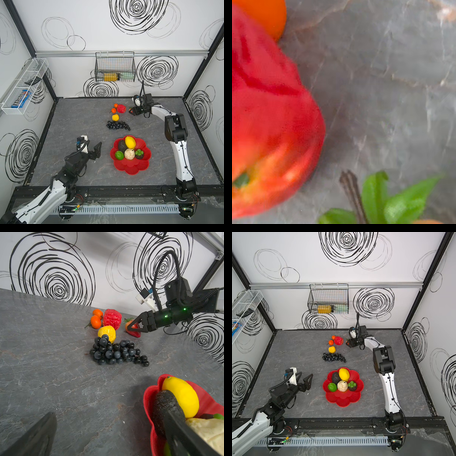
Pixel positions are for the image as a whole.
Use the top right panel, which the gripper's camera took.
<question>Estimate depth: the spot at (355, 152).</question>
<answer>Around 5.1 in</answer>
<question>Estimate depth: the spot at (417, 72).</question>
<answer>Around 5.1 in</answer>
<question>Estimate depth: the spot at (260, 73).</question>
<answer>Around 3.9 in</answer>
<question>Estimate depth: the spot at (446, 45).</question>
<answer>Around 5.1 in</answer>
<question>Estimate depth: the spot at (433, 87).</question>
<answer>Around 4.9 in</answer>
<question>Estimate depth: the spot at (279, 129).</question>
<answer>Around 3.8 in</answer>
